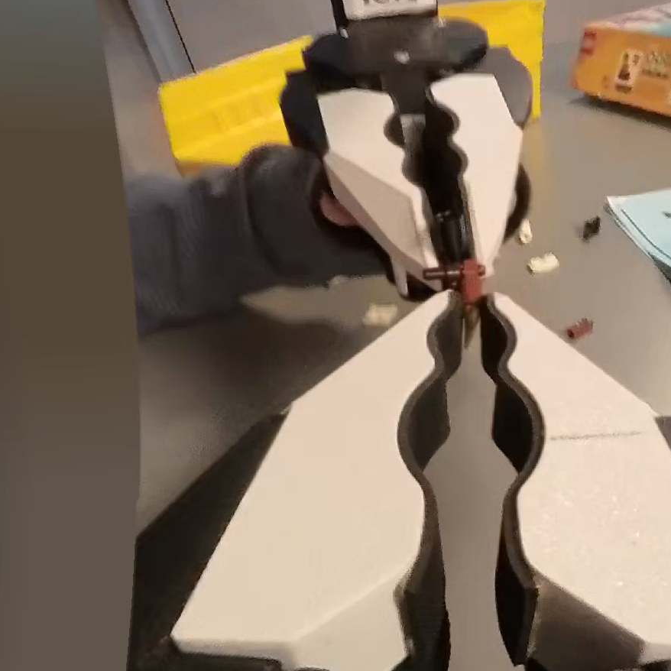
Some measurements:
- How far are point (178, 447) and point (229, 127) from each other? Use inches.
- 14.7 in
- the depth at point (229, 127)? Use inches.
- 23.5 in
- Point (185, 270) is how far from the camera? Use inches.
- 15.1 in
